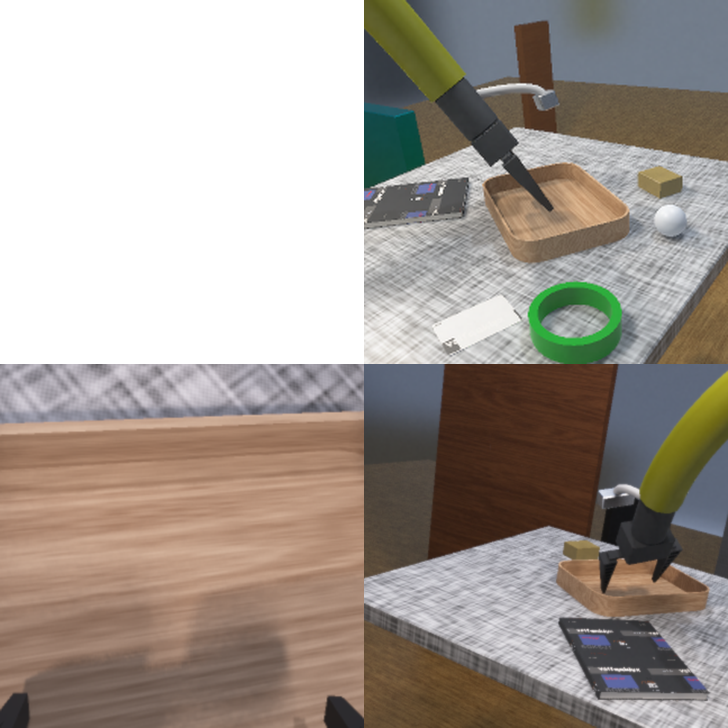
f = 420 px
Query: Could you check which is nearer to the camera, the point at column 265, row 396 or the tray seen at column 138, row 631?
Result: the tray seen at column 138, row 631
Query: Ranking the point at column 310, row 367 and the point at column 74, row 517 by distance from the camera, which comes out farther?
Result: the point at column 310, row 367
Query: How much distance lies between the tray seen at column 138, row 631 and the point at column 265, row 396, point to point?
Result: 0.118 meters
